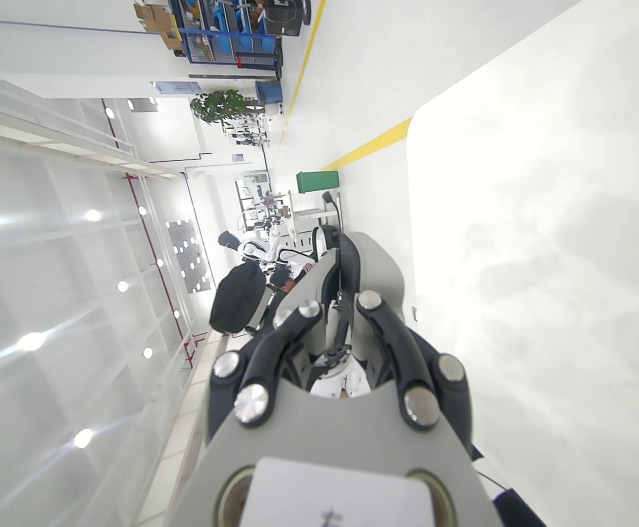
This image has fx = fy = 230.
Q1. Please tell me whether the spot at pixel (424, 299) or the spot at pixel (305, 185) is farther from the camera. Tell me briefly.
A1. The spot at pixel (305, 185) is the farther one.

Q2. Which is farther away in this picture, the spot at pixel (82, 77) or the spot at pixel (144, 350)? Tell me briefly.
A2. It's the spot at pixel (144, 350).

Q3. camera distance: the spot at pixel (592, 238) less than the spot at pixel (106, 269)? Answer yes or no.
A3. yes

Q4. So how far is the spot at pixel (592, 238) from the spot at pixel (82, 77), in m? Tell me briefly.
A4. Just about 6.34 m.

Q5. How far is the spot at pixel (192, 137) from where the picture was taken, in m? Tell me briefly.
A5. Estimated at 6.13 m.

